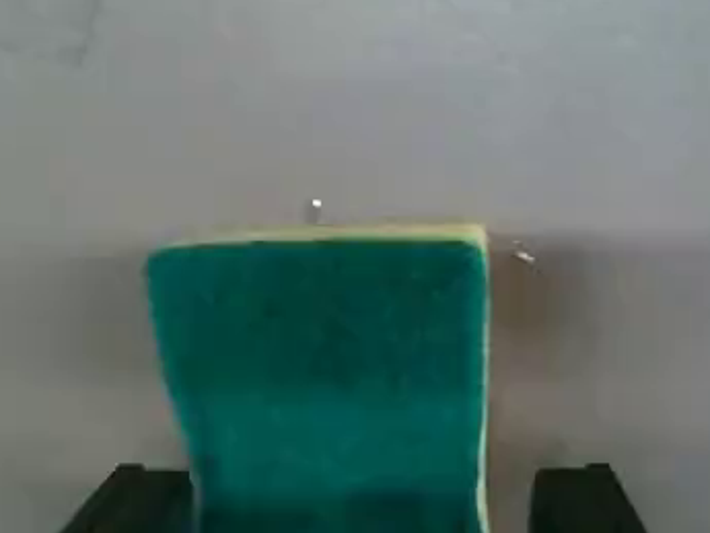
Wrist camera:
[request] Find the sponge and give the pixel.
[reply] (326, 412)
